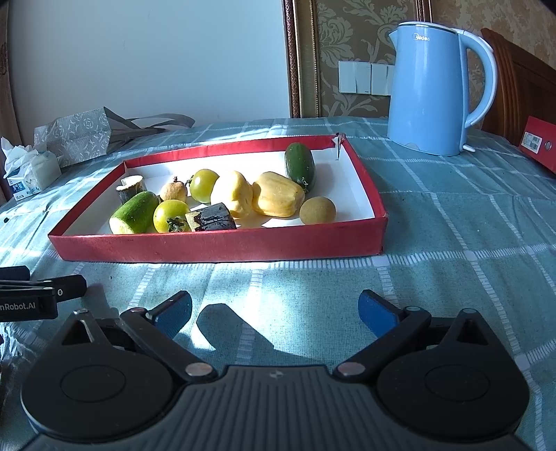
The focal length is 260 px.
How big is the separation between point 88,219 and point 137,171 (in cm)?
11.9

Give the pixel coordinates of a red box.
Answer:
[539, 144]

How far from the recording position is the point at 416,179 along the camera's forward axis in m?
0.290

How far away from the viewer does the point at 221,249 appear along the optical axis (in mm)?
184

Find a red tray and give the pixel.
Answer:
[222,245]

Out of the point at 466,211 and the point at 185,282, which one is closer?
the point at 185,282

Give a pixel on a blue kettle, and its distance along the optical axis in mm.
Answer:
[434,90], 318 mm

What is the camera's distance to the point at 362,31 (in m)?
0.496

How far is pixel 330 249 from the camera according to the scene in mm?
182

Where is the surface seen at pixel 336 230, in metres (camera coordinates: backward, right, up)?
(-0.170, 0.040, 0.001)

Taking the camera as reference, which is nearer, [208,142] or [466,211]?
[466,211]

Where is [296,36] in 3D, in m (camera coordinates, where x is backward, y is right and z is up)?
(-0.511, 0.051, 0.482)

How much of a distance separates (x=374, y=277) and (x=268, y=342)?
8.6 centimetres

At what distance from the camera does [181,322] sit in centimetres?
11.4

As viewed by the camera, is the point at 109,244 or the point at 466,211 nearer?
the point at 109,244

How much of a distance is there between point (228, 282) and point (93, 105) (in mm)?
941

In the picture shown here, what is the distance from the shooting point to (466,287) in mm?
153

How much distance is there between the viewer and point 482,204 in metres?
0.233

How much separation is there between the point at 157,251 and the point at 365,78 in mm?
648

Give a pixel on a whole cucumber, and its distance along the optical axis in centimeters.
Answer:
[300, 166], 25.8 centimeters

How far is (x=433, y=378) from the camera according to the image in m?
0.046
